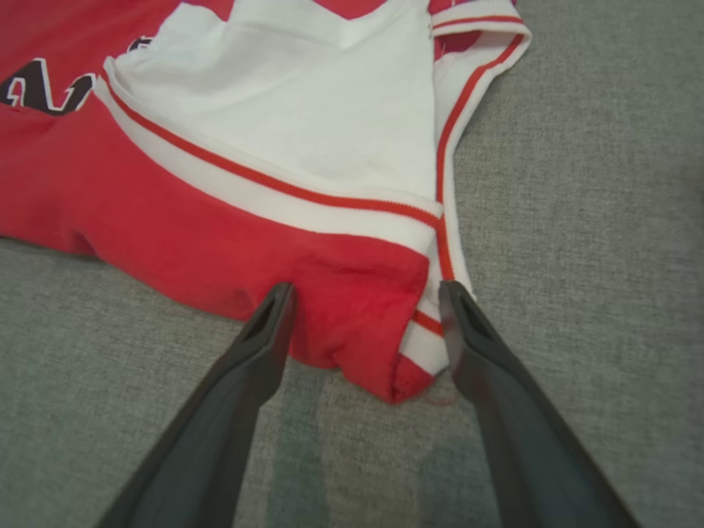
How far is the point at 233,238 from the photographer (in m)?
0.122

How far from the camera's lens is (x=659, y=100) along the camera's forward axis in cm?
12.8

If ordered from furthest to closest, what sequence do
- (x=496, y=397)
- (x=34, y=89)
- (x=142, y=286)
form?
1. (x=34, y=89)
2. (x=142, y=286)
3. (x=496, y=397)

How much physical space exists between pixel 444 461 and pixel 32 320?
6.20 inches

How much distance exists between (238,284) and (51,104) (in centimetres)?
16.6

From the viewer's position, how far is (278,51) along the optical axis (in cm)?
14.9

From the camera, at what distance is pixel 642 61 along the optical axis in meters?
0.138

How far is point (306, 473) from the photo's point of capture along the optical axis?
99mm

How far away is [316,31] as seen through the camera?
0.151 meters

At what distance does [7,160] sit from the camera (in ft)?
0.546

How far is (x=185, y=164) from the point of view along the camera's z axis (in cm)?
13.3

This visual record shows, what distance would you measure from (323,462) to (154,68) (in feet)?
0.528

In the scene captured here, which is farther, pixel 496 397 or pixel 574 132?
pixel 574 132

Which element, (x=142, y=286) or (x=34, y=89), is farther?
(x=34, y=89)

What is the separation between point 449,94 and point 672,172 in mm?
78

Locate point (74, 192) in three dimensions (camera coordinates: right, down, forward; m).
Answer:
(-0.110, -0.028, 0.141)

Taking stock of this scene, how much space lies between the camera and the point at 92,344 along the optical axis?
0.128 meters

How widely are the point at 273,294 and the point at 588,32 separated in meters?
0.171

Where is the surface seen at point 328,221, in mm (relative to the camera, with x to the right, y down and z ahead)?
(-7, -14, 114)

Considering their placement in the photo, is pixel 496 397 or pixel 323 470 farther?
pixel 323 470

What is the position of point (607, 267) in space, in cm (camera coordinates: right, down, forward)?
(7.5, 0.1, 10.5)

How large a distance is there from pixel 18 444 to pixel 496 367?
15.4 cm

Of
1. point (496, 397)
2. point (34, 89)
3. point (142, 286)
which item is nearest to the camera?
point (496, 397)
